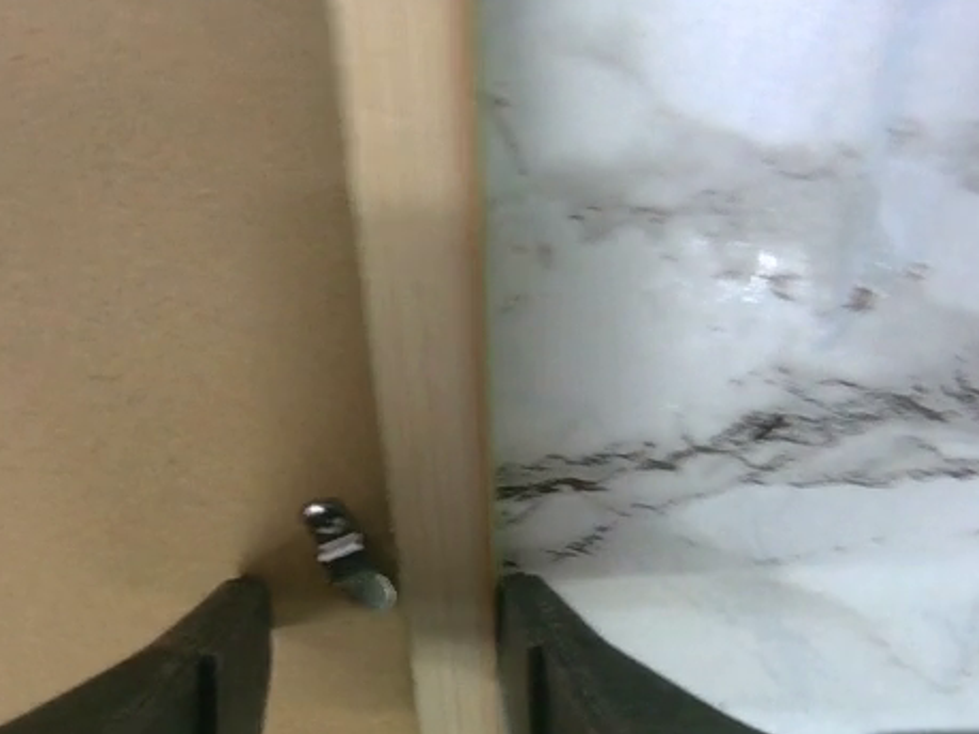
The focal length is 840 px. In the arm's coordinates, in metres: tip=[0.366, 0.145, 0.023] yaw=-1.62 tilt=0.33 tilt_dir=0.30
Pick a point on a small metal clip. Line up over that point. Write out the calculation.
Small metal clip: at (340, 543)
Going straight down, the gripper lands at: (388, 581)
Offset right in the image ≈ -0.008 m
Offset up in the image ≈ 0.007 m
Image right, in the arm's axes = (cos(yaw), sin(yaw)) = (cos(-1.62), sin(-1.62)) = (-0.049, -0.999)
Image up, in the arm's axes = (-sin(yaw), cos(yaw)) = (0.999, -0.049)
Move = offset right * image right + offset up * image up = -0.008 * (-0.049, -0.999) + 0.007 * (0.999, -0.049) = (0.007, 0.008) m
Goal = tip + move = (0.366, 0.145) + (0.007, 0.008) = (0.373, 0.153) m
Length of the move = sqrt(0.007^2 + 0.008^2) = 0.011 m
Lined up already (within 0.02 m)? 0.011 < 0.02, so yes
